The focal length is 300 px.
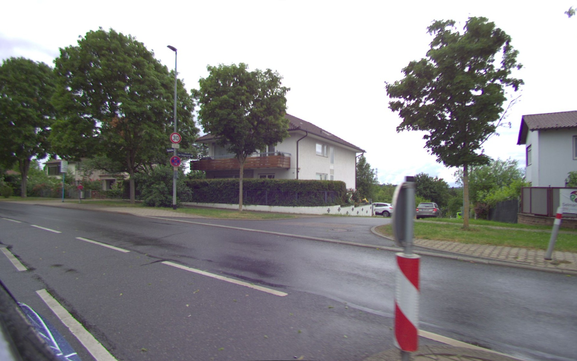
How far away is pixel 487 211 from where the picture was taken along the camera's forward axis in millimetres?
26432

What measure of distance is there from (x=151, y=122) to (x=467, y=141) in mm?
17107

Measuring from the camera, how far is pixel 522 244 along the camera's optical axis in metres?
6.66

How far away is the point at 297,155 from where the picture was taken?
2508cm

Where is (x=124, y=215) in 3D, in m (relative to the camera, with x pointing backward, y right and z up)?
(-14.54, -7.75, -1.69)

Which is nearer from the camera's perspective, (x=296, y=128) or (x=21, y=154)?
(x=296, y=128)

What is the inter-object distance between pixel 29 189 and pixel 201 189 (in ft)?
106

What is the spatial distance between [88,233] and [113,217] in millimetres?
5184

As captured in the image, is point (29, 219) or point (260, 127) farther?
point (260, 127)

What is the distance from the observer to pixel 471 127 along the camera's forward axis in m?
9.89

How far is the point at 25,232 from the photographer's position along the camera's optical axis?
9.62 meters

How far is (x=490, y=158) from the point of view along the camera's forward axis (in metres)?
10.0

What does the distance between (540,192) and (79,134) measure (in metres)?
25.3

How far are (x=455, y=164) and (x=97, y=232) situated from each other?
12249 millimetres

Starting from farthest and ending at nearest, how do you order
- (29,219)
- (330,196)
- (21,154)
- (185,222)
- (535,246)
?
(21,154), (330,196), (29,219), (185,222), (535,246)

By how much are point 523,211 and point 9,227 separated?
72.7 feet

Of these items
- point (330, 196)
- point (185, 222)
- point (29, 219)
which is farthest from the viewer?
point (330, 196)

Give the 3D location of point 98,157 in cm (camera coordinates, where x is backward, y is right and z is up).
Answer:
(-2301, -1423, 163)

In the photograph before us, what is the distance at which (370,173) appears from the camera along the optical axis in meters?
44.3

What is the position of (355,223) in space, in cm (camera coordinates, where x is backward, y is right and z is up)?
(-1315, 313, -188)

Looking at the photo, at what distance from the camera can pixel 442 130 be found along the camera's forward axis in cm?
1097

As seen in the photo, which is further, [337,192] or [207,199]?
[207,199]

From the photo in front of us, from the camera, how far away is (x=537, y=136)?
21.7 meters
